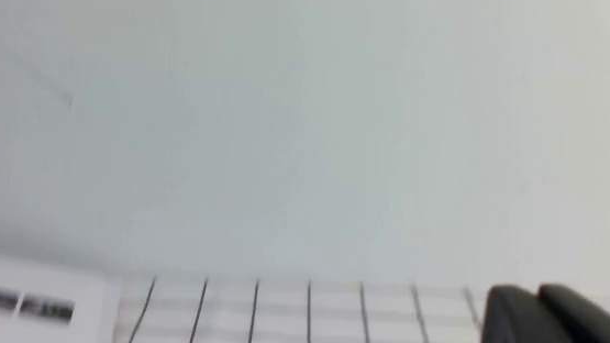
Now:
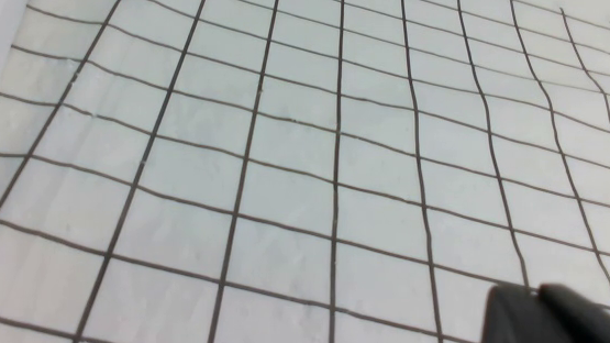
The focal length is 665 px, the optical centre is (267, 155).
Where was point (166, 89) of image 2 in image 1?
out of view
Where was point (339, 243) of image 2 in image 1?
out of view
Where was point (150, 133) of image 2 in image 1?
out of view
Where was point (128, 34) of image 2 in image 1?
out of view
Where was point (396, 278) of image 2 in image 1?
out of view
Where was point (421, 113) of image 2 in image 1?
out of view
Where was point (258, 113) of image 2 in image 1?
out of view
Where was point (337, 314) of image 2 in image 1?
out of view
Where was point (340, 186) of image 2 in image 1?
out of view
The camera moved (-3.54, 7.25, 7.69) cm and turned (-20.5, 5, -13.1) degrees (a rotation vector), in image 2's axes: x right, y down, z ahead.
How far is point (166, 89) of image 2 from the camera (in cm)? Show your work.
In image 1: out of view, so can't triangulate
Estimated depth ≈ 36.1 cm
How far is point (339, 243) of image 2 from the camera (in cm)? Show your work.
In image 1: out of view, so can't triangulate
Estimated depth ≈ 31.8 cm
